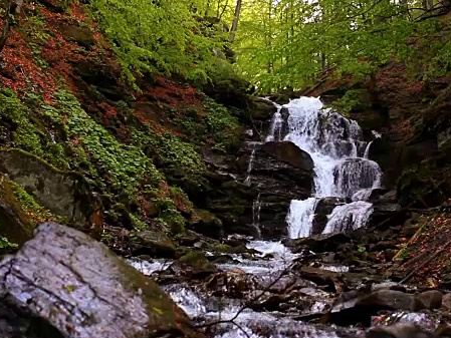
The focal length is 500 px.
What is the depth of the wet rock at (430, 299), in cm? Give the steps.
Opposite edges: (414, 299), (442, 299)
Real size ~ 32.8 cm
Apparent size = 442 - 414 = 28 px
Distance = focal length * real size / apparent size = 500 * 32.8 / 28 = 585.7 cm
